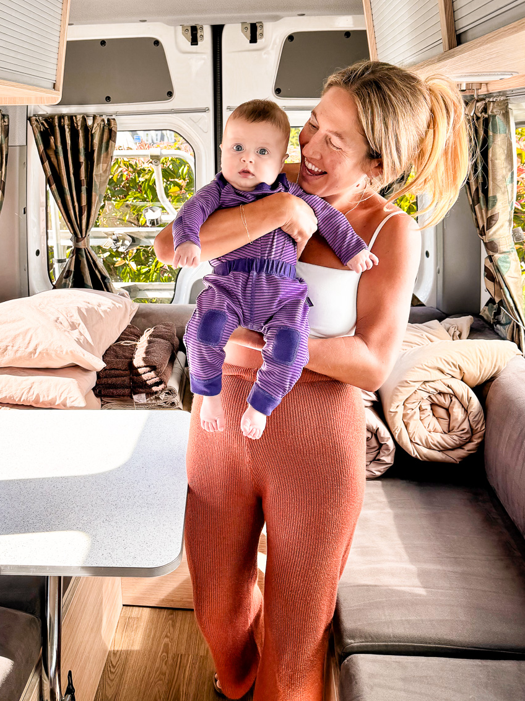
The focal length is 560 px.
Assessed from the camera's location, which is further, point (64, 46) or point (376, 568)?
point (64, 46)

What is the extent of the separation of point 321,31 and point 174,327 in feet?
6.38

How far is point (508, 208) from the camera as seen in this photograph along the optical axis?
9.30 ft

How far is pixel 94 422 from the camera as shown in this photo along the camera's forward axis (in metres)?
1.66

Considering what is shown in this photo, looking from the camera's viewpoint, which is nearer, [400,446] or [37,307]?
[400,446]

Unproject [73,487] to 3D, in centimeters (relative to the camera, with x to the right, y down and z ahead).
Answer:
(-43, 31, 127)

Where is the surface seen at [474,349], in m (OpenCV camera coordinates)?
(0.89, -0.01, 2.36)

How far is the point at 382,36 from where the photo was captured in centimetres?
234

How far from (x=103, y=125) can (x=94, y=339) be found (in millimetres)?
1484

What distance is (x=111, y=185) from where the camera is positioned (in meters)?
3.66

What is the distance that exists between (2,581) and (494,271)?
2567 mm

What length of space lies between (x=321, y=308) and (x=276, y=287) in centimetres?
13

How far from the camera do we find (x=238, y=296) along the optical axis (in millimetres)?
1189

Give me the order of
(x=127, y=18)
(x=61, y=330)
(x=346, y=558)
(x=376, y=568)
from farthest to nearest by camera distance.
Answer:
(x=127, y=18), (x=61, y=330), (x=376, y=568), (x=346, y=558)

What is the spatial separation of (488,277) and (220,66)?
6.60ft

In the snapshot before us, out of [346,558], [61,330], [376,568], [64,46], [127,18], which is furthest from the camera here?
[127,18]

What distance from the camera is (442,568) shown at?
1.67m

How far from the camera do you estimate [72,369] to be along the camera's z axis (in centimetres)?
261

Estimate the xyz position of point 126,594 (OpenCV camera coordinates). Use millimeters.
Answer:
(-518, 930, 2127)

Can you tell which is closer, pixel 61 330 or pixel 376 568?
pixel 376 568

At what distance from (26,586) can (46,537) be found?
15.9 inches

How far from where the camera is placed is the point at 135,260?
3.77 m

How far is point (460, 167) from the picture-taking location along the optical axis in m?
1.27
